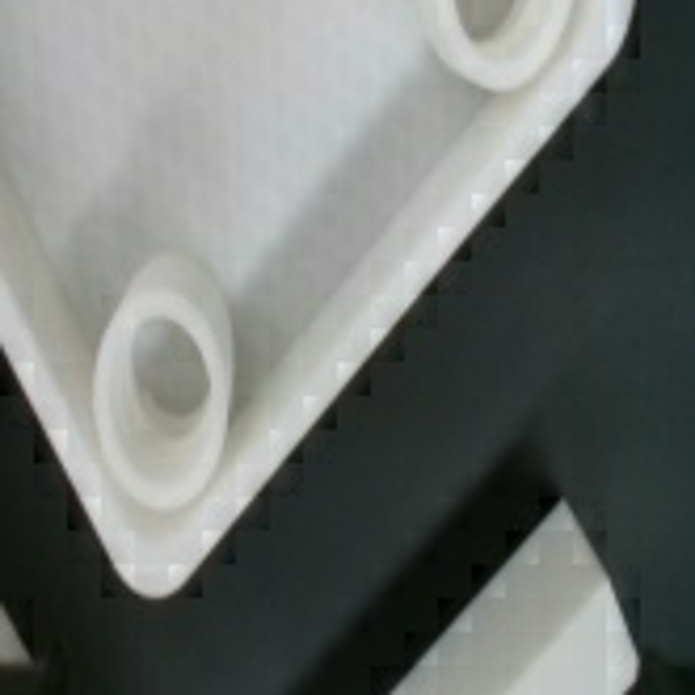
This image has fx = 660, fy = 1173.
which nearer the spot at column 44, row 10 vs the spot at column 191, row 654	the spot at column 44, row 10
farther from camera (the spot at column 629, row 435 vs the spot at column 141, row 435)	the spot at column 629, row 435
the spot at column 221, row 288 → the spot at column 191, row 654 length	2.7 in
the spot at column 574, row 237 depth from viewpoint	7.8 in
line length the spot at column 629, row 435 to the spot at column 141, row 435	5.8 in
the spot at column 6, row 56 z distance from camera	6.8 in
